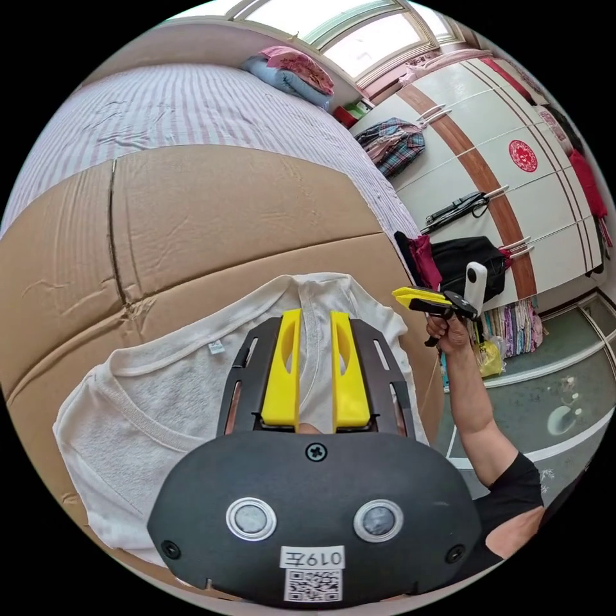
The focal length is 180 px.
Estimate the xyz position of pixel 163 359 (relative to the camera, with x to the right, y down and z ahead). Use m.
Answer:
(-0.142, 0.045, 0.138)

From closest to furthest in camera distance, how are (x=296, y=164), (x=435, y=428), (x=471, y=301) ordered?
(x=471, y=301), (x=296, y=164), (x=435, y=428)

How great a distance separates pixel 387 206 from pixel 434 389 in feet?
2.83

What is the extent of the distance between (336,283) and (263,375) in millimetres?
256

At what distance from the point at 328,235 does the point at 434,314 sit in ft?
0.84

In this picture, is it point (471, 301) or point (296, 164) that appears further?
point (296, 164)

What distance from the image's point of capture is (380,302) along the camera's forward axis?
1.341 ft

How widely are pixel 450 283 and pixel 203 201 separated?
6.294 feet

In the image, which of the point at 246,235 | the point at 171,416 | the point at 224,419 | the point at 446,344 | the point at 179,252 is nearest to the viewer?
the point at 224,419

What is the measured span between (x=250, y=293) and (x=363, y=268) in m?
0.28

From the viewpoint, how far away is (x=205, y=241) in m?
0.20

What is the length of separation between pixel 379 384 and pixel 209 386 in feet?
0.54

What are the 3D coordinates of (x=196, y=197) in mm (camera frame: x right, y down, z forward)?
(-161, -161, 193)

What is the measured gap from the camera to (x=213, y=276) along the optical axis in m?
0.19

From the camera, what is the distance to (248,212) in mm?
245

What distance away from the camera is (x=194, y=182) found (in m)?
0.19

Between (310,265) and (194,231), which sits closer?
(194,231)

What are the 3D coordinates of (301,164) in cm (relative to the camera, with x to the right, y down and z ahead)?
(-2.1, -38.5, 37.8)

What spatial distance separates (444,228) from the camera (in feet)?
4.50

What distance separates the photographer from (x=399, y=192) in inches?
59.92

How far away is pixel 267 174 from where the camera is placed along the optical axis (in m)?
0.29

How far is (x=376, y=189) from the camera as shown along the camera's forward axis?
0.77 meters

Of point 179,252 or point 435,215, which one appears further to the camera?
point 435,215
